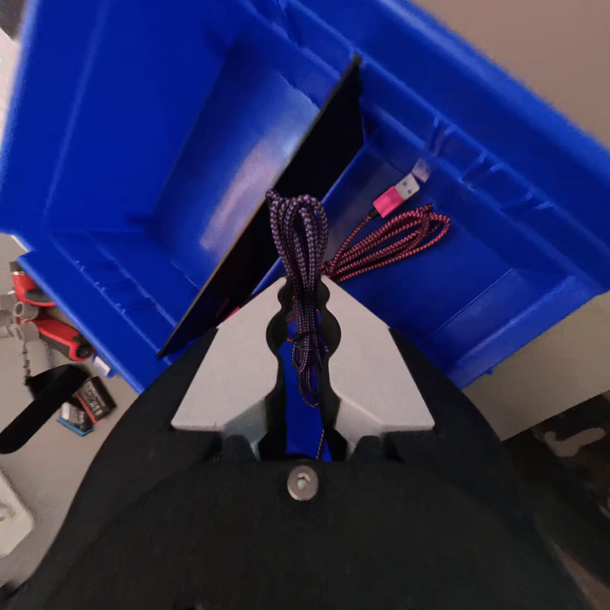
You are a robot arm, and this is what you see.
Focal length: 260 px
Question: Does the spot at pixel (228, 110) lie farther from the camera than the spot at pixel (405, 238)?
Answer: yep

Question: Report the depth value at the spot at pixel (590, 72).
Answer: about 14.0 cm

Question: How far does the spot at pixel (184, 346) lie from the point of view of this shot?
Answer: about 19.5 cm

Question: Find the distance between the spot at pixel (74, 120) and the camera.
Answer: about 16.3 cm

